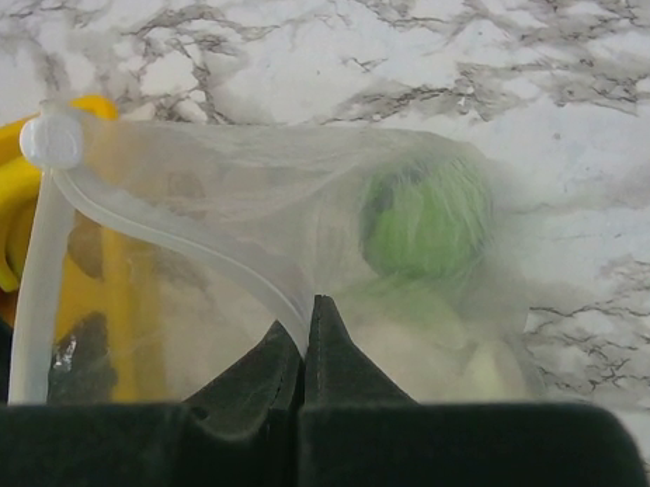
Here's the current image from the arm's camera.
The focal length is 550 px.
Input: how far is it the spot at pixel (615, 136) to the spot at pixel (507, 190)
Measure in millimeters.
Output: about 71 millimeters
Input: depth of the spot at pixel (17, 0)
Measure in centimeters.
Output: about 55.0 centimeters
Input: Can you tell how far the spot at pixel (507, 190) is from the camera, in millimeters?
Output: about 351 millimeters
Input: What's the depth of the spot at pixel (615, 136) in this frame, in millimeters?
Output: about 331 millimeters
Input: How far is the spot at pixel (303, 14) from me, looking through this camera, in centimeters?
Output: about 42.4 centimeters
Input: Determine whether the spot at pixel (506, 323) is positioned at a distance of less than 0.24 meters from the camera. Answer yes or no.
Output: no
